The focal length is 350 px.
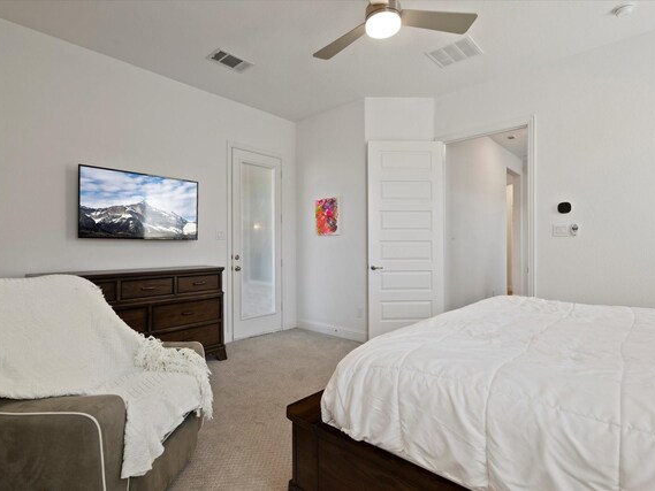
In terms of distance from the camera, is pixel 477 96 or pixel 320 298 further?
pixel 320 298

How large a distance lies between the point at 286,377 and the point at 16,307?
2.01 meters

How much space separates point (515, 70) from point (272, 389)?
12.1 feet

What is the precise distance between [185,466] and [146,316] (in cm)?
143

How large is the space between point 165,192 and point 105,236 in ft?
2.31

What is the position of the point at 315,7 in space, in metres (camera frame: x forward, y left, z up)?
(2.53, 0.09, 1.70)

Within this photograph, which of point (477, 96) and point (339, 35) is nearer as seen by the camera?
point (339, 35)

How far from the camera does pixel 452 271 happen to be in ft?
16.4

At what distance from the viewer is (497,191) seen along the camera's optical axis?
20.2 ft

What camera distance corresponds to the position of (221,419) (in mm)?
2355

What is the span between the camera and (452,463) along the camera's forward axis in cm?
106

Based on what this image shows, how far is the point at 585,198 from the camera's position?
3.18 metres

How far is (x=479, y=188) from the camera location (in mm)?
5566

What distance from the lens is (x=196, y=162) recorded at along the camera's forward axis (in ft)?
12.6

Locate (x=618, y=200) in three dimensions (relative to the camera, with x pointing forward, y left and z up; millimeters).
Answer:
(3022, -2422, 374)

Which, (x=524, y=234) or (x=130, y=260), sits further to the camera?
(x=524, y=234)

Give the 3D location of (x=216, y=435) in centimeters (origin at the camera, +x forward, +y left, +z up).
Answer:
(215, 68, -116)

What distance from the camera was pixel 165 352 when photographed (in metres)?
1.93

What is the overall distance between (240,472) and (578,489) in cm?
153

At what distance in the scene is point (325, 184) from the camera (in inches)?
181

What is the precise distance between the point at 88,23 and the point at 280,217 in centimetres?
274

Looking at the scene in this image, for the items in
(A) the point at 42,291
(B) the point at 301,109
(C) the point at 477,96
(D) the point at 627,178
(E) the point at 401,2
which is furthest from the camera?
(B) the point at 301,109

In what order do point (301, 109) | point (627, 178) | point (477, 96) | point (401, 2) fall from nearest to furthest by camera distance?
point (401, 2)
point (627, 178)
point (477, 96)
point (301, 109)
